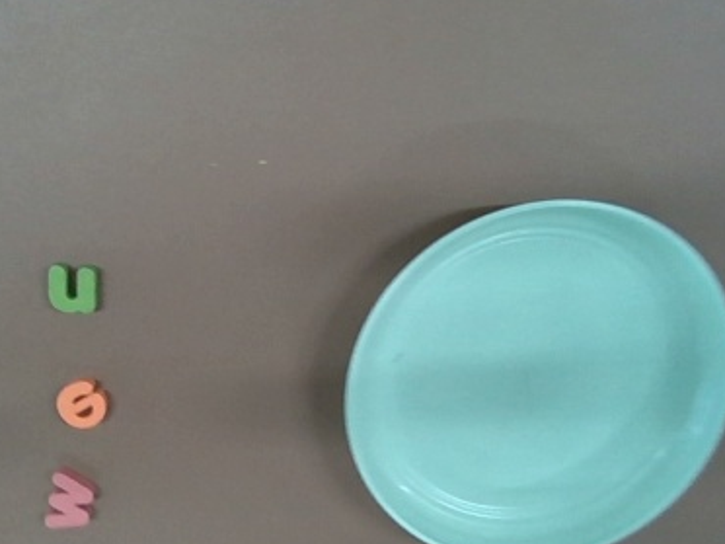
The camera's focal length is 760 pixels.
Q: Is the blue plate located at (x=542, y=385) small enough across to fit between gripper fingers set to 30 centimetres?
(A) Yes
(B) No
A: A
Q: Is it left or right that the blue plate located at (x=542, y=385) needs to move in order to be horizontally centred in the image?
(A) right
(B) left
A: B
